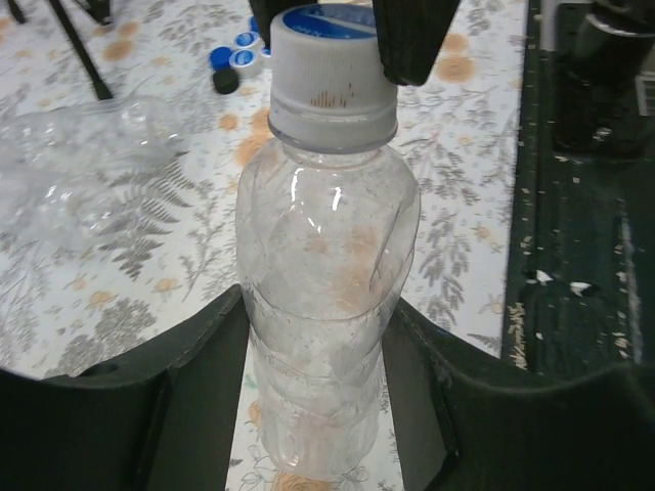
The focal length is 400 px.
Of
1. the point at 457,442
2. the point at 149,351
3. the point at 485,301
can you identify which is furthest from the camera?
the point at 485,301

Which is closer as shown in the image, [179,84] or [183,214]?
[183,214]

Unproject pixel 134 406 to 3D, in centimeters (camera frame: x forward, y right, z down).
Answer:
(5.8, -2.7, 2.3)

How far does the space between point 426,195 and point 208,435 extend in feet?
0.967

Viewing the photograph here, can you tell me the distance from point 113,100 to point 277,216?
43.5 cm

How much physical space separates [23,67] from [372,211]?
59.9cm

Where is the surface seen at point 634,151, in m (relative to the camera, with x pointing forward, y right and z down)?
(0.341, 0.271, -0.084)

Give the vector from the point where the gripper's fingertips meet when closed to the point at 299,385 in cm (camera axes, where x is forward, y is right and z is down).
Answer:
(-2.0, -0.5, 2.6)

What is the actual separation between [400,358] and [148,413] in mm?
65

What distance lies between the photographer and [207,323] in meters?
0.105

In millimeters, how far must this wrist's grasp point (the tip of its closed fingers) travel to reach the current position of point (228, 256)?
209

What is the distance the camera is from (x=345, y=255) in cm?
10.6

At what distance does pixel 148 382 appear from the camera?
0.214 ft

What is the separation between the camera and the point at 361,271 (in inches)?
4.28

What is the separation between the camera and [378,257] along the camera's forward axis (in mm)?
110

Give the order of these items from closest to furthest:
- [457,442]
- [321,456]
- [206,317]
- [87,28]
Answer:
[457,442], [206,317], [321,456], [87,28]

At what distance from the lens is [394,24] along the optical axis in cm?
7.4

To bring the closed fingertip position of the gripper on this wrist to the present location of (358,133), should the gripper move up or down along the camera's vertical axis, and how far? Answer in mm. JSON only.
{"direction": "up", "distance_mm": 45}

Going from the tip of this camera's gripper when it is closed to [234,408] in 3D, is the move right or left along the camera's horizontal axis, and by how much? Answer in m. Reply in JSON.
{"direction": "left", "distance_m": 0.024}

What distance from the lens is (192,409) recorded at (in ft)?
0.272

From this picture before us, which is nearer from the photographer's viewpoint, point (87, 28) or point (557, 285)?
point (557, 285)

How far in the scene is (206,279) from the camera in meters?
0.336

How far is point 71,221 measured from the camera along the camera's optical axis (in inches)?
14.97

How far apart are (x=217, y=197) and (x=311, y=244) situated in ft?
0.941

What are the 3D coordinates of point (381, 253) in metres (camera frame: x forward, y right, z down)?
(0.110, 0.017, 0.001)

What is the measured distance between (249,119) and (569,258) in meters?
0.320

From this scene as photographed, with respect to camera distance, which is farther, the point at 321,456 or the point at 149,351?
the point at 321,456
